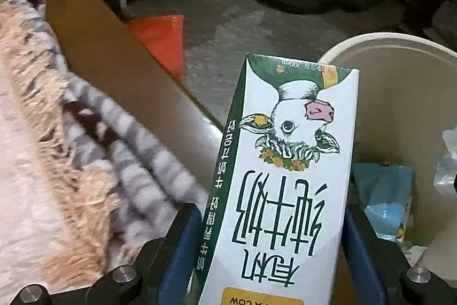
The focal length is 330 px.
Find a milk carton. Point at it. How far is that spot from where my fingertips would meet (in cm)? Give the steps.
Where the fingertips would meet: at (270, 219), depth: about 13.1 cm
Milk carton: at (276, 212), depth: about 10.7 cm
Forward = object depth - fingertip depth = 10.7 - 13.1 = -2.4 cm
Right of the fingertips: about 0.2 cm
Down from the fingertips: about -0.9 cm
Distance = sqrt(forward^2 + right^2 + down^2) = sqrt((-2.4)^2 + 0.2^2 + (-0.9)^2) = 2.6 cm
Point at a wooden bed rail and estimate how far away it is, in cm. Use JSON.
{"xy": [126, 62], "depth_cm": 26.2}
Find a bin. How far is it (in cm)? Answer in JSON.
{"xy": [415, 46], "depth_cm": 33.0}
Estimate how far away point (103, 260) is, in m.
0.160
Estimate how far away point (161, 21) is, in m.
0.804
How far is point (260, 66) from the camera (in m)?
0.128
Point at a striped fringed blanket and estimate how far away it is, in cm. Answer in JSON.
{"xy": [147, 169], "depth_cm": 19.1}
